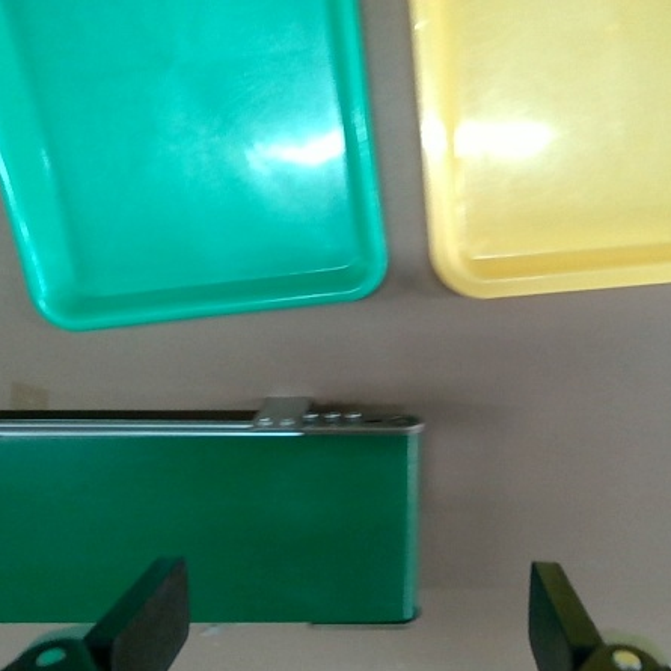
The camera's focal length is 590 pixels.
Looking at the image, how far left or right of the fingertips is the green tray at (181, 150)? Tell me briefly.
Approximately 140 mm to the left.
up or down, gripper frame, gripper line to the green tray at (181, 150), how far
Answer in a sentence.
Offset is 180 mm up.
